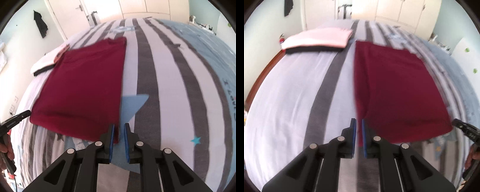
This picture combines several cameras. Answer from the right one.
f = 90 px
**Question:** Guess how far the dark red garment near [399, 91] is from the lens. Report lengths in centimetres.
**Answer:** 17.1

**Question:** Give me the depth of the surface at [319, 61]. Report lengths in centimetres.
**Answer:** 21.8

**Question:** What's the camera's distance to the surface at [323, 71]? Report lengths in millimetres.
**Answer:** 198

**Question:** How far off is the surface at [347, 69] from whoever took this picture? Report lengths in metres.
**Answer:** 0.206

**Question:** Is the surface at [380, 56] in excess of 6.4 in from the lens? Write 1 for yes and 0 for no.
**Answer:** 1

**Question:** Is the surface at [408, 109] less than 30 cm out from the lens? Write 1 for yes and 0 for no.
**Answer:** 1

